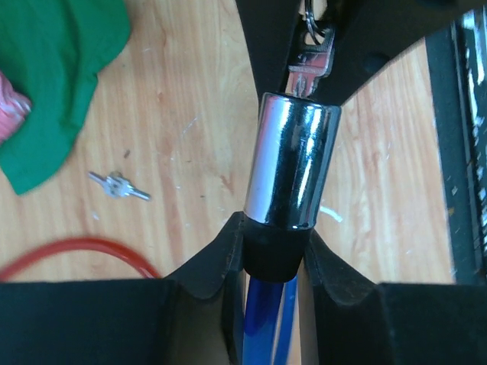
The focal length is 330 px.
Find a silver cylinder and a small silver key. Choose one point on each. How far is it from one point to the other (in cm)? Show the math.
Silver cylinder: pixel (299, 122), depth ≈ 9.4 cm
Small silver key: pixel (310, 65), depth ≈ 10.3 cm
Difference in the image plane ≈ 2.0 cm
Depth difference = 10.3 - 9.4 = 0.9 cm
Total distance = sqrt(difference in the image plane^2 + depth difference^2) = sqrt(2.0^2 + 0.9^2) = 2.2 cm
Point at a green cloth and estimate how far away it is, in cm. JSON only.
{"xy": [51, 40], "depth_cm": 31.5}
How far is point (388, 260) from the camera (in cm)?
31.5
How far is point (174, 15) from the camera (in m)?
0.329
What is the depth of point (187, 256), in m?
0.338
